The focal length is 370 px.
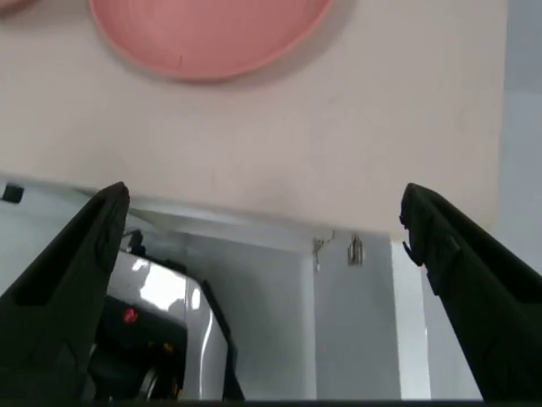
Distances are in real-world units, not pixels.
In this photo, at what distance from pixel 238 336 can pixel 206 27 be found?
0.86 meters

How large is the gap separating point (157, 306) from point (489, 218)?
68.4 centimetres

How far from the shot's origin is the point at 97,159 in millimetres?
239

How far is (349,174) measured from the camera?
22.8cm

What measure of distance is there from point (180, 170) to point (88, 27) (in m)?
0.14

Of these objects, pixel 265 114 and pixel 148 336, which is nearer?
pixel 265 114

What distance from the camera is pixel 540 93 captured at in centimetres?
99.4

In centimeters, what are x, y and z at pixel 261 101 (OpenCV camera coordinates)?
(-0.7, -6.7, 24.1)

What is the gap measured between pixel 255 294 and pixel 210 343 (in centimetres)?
24.7

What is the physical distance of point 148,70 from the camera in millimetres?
251

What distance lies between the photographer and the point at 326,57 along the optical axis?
9.63 inches

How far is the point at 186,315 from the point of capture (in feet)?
2.47

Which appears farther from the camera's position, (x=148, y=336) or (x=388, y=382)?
(x=148, y=336)

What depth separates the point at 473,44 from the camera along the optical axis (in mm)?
241

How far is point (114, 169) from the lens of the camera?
0.778ft

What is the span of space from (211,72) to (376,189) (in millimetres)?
128

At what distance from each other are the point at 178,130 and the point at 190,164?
0.03 meters

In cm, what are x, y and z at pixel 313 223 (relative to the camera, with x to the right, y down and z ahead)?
(2.5, 1.2, 22.4)

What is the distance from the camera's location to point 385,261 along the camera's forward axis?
10.27 inches

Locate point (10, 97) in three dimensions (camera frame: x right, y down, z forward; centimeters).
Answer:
(-19.2, -7.8, 25.5)

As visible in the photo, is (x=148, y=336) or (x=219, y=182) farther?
(x=148, y=336)
